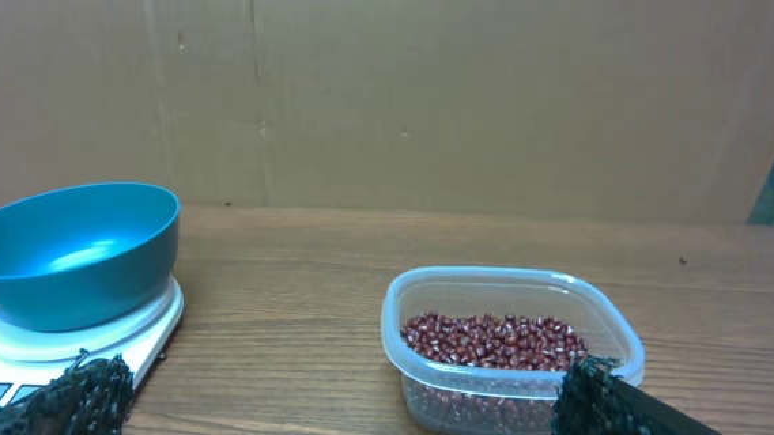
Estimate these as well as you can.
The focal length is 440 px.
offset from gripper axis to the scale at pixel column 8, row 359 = 250 millimetres left, then 154 millimetres down.
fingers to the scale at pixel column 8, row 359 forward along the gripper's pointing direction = 175 millimetres.
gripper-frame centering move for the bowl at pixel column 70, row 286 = 191 millimetres left, then 93 millimetres down.
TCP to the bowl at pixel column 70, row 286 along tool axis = 180 millimetres.
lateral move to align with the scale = 250 millimetres left.
